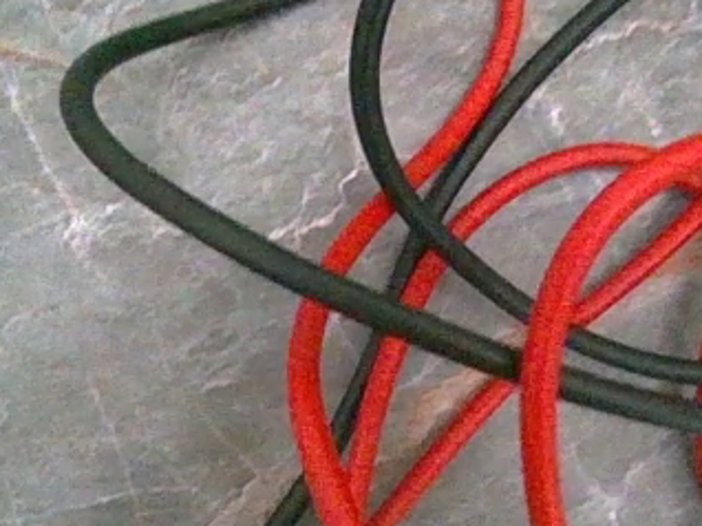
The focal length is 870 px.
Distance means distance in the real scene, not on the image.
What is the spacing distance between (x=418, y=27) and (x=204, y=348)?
5.0 cm

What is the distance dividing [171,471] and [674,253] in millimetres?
73

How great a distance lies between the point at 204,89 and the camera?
113 millimetres

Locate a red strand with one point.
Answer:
[307,438]

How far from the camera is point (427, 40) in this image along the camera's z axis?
0.115 m

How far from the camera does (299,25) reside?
0.375 ft

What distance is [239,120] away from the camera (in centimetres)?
11.4

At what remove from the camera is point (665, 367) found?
111mm

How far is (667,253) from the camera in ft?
0.376

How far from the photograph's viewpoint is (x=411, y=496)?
4.43 inches

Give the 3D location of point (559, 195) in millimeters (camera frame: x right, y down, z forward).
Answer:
(28, -9, 116)

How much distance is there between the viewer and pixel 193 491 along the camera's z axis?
0.370ft

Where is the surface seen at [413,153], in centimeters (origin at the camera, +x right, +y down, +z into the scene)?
(0.8, -1.4, 11.5)

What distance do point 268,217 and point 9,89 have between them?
36mm

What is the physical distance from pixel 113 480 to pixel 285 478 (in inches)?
0.86
